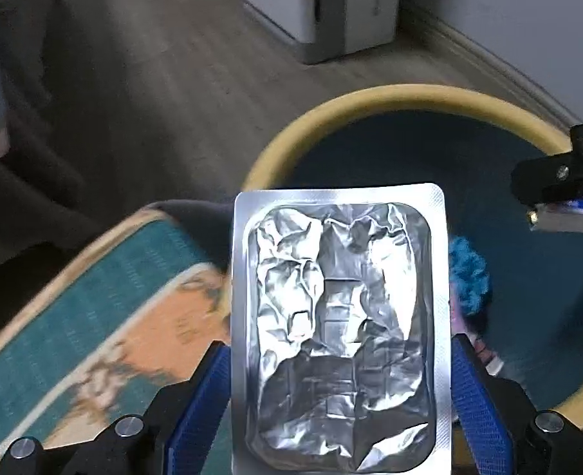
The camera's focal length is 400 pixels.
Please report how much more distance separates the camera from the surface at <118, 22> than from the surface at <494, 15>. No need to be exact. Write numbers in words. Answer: Forty-five centimetres
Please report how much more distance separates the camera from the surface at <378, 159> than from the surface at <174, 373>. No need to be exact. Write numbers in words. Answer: Ten centimetres
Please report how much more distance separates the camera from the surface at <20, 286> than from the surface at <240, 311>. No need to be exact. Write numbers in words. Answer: Forty centimetres
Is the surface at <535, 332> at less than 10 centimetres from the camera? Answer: No
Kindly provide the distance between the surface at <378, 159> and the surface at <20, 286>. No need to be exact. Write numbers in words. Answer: Fifty-seven centimetres
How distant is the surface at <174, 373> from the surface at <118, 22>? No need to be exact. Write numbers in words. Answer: One hundred twenty-one centimetres
